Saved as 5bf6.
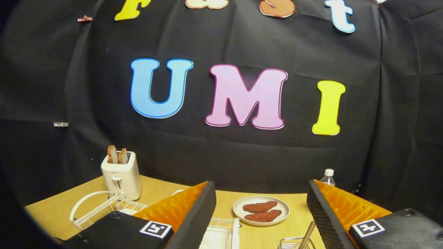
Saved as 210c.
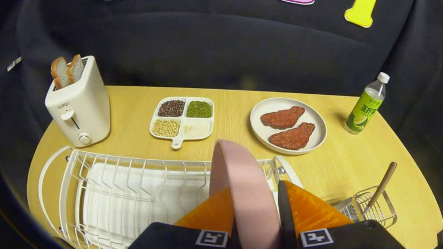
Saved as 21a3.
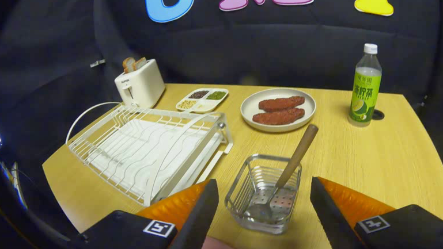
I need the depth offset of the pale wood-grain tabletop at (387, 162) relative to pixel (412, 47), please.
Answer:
Approximately -11 centimeters.
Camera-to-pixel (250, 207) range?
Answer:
Approximately 26 centimeters.
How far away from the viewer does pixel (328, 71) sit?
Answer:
Approximately 58 centimeters.
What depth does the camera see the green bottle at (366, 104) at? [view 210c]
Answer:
Approximately 37 centimeters.
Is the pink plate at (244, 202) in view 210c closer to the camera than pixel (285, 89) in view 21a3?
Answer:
Yes.
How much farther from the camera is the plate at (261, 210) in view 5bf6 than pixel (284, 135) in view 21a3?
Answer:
19 centimeters.
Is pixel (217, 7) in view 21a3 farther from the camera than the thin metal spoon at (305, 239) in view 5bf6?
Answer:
Yes.
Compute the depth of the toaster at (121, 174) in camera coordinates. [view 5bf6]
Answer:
Approximately 57 centimeters.
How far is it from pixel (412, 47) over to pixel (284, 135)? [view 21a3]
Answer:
Approximately 65 centimeters.
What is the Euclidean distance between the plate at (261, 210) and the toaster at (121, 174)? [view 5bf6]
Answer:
Approximately 50 centimeters.
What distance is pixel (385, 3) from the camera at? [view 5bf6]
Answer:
Approximately 59 centimeters.
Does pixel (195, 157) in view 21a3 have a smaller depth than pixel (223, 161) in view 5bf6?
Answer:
Yes.
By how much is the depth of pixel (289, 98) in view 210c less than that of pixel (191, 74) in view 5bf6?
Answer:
33 centimeters.
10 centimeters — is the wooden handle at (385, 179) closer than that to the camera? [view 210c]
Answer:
No.
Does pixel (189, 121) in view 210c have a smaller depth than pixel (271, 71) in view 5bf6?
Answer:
Yes.
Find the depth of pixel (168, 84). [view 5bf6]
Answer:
Approximately 84 centimeters.
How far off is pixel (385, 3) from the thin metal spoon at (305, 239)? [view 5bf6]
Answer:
Approximately 148 centimeters.
